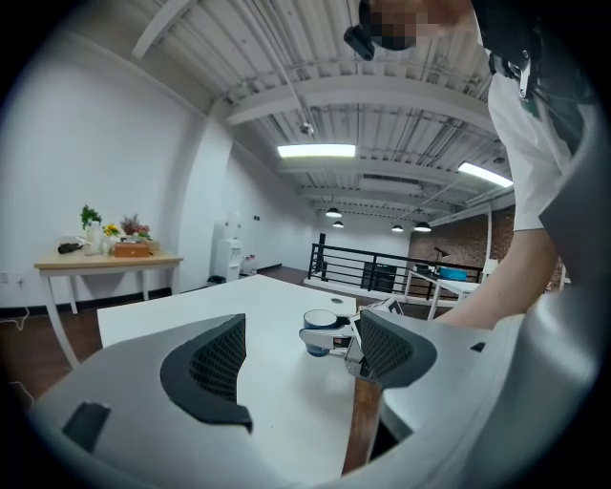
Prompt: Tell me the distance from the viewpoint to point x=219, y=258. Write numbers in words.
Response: two hundred twenty-one centimetres

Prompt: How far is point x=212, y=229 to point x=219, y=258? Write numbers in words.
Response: fifty centimetres

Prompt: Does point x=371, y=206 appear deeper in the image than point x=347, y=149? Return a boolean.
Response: true

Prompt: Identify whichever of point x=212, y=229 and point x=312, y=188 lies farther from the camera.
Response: point x=312, y=188

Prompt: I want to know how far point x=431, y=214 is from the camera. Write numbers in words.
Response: four hundred seventy-nine centimetres

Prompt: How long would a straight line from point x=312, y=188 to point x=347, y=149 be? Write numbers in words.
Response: three hundred sixty-nine centimetres

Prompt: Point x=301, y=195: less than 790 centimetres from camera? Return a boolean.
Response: true

